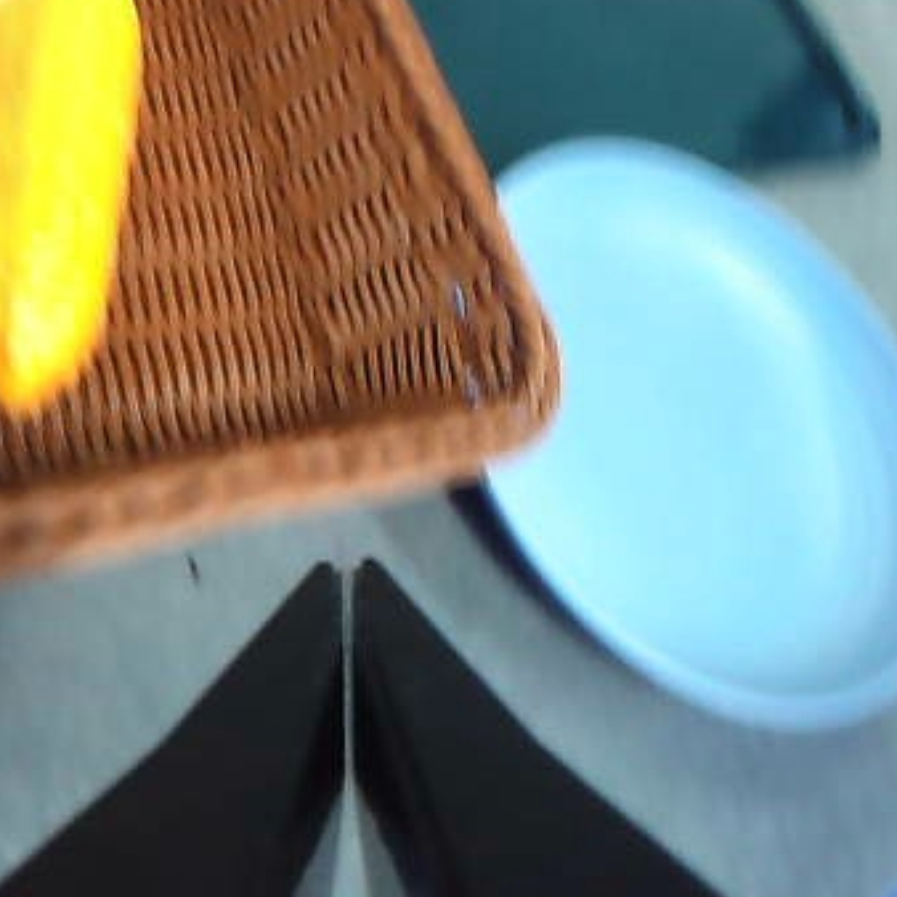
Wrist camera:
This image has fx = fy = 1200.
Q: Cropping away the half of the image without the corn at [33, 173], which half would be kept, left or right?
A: Left.
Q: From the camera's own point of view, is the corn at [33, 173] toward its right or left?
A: Left.
